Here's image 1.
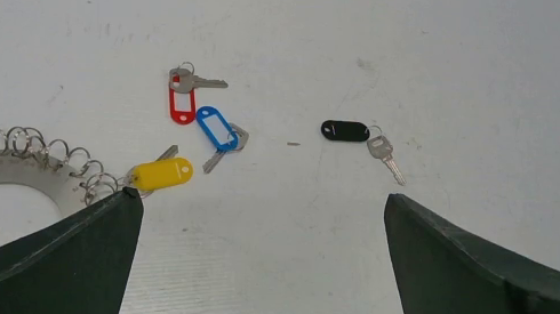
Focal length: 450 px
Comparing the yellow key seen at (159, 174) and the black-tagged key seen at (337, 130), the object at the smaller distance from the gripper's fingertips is the yellow key.
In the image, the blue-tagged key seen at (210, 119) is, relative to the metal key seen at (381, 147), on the left.
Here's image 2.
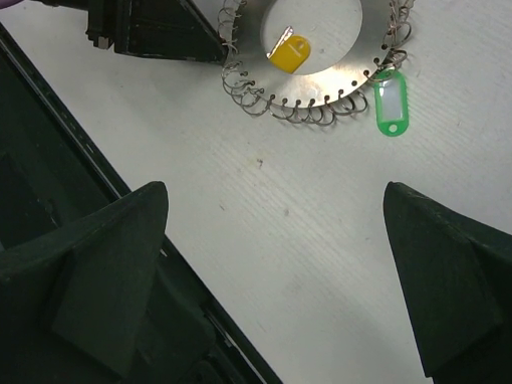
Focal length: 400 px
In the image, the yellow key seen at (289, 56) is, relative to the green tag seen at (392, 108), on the left.
